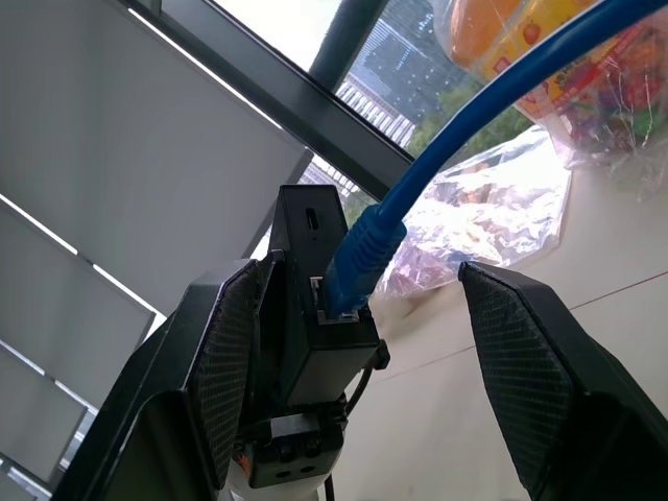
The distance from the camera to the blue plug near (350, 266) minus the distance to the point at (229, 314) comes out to 21mm.
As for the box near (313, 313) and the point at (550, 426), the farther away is the box near (313, 313).
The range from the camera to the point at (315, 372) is 122mm.
